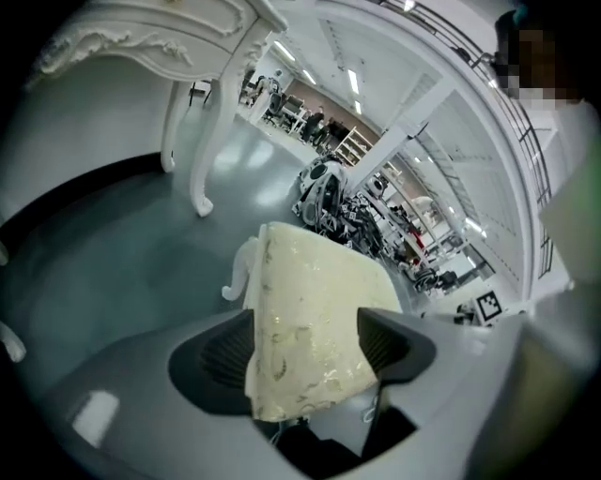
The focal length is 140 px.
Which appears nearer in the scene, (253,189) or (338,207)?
(253,189)

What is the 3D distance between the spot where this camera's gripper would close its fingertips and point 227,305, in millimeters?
460

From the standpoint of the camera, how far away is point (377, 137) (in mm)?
4607

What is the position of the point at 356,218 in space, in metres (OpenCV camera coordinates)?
(0.501, -0.211, 1.326)

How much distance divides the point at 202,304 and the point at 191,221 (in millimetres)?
352

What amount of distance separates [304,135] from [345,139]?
74.47 inches

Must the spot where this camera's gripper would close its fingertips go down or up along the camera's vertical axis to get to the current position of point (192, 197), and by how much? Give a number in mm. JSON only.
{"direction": "up", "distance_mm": 219}

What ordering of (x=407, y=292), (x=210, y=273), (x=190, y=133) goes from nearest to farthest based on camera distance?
(x=210, y=273) < (x=190, y=133) < (x=407, y=292)

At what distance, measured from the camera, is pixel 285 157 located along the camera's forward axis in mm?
1743

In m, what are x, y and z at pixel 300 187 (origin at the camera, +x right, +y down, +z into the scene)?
(-0.036, -0.500, 1.296)

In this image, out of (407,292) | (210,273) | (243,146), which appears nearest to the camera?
(210,273)

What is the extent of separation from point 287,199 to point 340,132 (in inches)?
234.44

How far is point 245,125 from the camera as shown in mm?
1775

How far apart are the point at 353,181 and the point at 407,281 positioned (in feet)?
5.446

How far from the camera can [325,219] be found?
0.957m

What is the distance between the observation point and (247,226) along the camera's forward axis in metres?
0.704

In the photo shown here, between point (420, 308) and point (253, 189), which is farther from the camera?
point (420, 308)

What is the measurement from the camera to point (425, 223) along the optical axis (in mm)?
1786

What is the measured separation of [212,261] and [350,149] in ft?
21.513

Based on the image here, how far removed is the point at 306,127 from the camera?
13.934ft

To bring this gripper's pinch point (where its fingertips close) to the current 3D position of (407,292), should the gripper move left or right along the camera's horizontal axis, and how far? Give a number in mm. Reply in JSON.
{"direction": "right", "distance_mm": 1363}

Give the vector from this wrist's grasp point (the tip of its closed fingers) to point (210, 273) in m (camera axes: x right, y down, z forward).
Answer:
(-0.352, 0.067, 0.349)

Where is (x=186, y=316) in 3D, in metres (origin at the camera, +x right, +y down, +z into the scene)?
(-0.365, 0.235, 0.332)

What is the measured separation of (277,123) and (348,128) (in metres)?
3.036

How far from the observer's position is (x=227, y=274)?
19.61 inches

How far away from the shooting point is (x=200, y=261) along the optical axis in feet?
1.500

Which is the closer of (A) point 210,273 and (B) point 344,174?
(A) point 210,273
